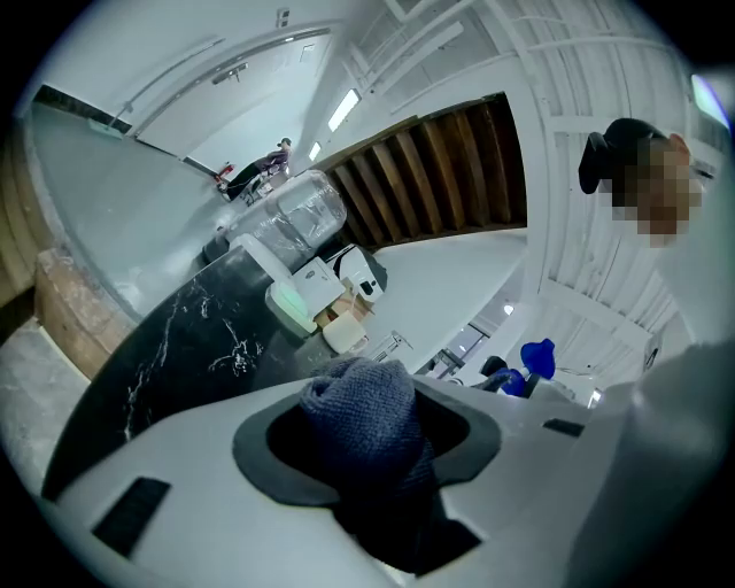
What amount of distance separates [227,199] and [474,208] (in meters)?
3.645

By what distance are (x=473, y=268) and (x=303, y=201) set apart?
5.163ft

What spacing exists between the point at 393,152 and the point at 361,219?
0.951 m

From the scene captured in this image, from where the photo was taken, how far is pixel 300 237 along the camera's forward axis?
1.209 m

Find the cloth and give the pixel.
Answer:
(358, 401)

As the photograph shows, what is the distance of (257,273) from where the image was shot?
1.044ft

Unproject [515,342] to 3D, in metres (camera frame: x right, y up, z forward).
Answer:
(1.733, -0.578, 1.626)

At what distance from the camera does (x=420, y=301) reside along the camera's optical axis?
153.6cm

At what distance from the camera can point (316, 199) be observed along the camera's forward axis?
45.26 inches

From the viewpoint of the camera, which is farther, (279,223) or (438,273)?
(438,273)

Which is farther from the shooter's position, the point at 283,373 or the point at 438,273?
the point at 438,273

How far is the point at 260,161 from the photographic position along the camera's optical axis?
224.0cm

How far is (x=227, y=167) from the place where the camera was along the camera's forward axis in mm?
2201

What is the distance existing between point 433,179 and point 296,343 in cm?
196.0

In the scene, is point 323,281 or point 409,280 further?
point 409,280

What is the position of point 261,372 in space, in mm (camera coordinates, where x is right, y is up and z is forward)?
(-101, -76, 144)

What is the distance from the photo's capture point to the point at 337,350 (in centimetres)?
43.0

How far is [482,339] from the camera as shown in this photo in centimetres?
652.3
